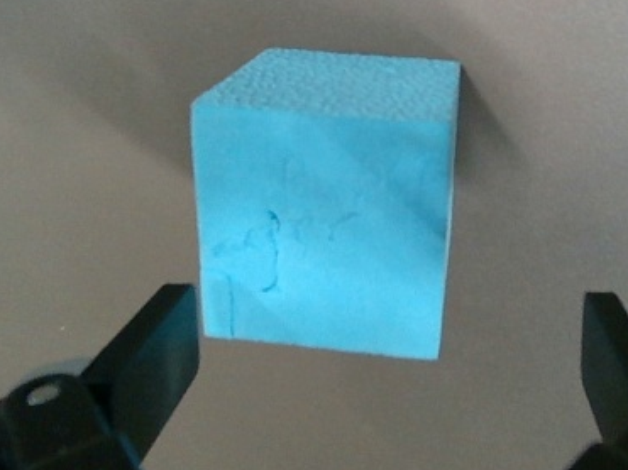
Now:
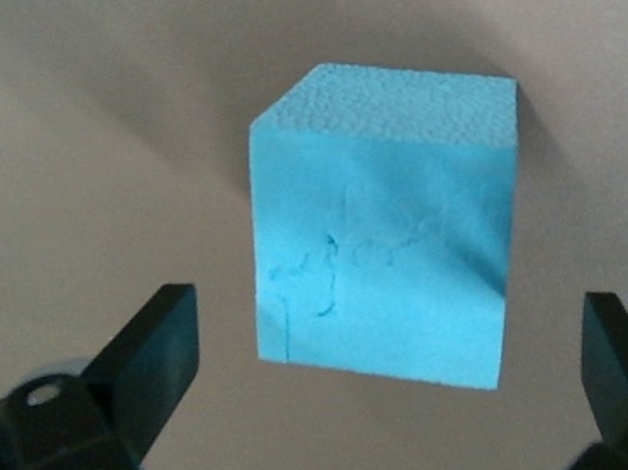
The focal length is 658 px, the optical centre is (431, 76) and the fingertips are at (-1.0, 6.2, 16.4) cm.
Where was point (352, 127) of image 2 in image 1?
[292, 104]
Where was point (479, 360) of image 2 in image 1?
[420, 331]
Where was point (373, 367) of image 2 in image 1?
[316, 341]
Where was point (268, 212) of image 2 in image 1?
[210, 189]
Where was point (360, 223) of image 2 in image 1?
[301, 198]
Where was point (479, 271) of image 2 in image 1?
[417, 243]
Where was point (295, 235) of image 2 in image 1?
[237, 212]
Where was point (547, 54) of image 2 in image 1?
[490, 38]
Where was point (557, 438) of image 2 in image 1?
[509, 415]
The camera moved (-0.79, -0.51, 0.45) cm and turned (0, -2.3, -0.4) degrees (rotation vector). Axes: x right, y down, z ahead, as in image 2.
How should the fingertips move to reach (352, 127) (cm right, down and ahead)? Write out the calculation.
Match in image 1: (292, 104)
Lens distortion: small
Corrected for the turn = (292, 104) rotated by (0, 2.3, 0.4) degrees = (319, 103)
Disparity in x = 319 - 352 = -33 px
Pixels from centre = 319 - 431 = -112 px
Depth = (focal length × move right - pixels from centre × move ahead) / disparity = (658 × (-0.79) - (-112) × 0.45) / (-33) = (-519.82 - (-50.4)) / (-33) = -469.42 / (-33) = 14.2 cm
Right of the camera = (x - centre x) × depth / focal length = (352 - 431) × 14.2 / 658 = -1.7 cm
Down from the camera = (y - centre y) × depth / focal length = (127 - 76) × 14.2 / 658 = 1.1 cm
Offset = (right, down, depth) - fingertips = (-1.7, 1.1, 14.2) - (-1.0, 6.2, 16.4) = (-0.7, -5.1, -2.2) cm
Between the fingers? no
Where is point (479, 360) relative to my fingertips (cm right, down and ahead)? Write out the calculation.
Match in image 1: (420, 331)
Lens distortion: small
Corrected for the turn = (420, 331) rotated by (0, 2.3, 0.4) degrees = (445, 331)
Disparity in x = 445 - 479 = -34 px
Pixels from centre = 445 - 431 = 14 px
Depth = (focal length × move right - pixels from centre × move ahead) / disparity = (658 × (-0.79) - 14 × 0.45) / (-34) = (-519.82 - 6.3) / (-34) = -526.12 / (-34) = 15.5 cm
Right of the camera = (x - centre x) × depth / focal length = (479 - 431) × 15.5 / 658 = 1.1 cm
Down from the camera = (y - centre y) × depth / focal length = (360 - 76) × 15.5 / 658 = 6.7 cm
Offset = (right, down, depth) - fingertips = (1.1, 6.7, 15.5) - (-1.0, 6.2, 16.4) = (2.1, 0.5, -0.9) cm
Between the fingers? maybe
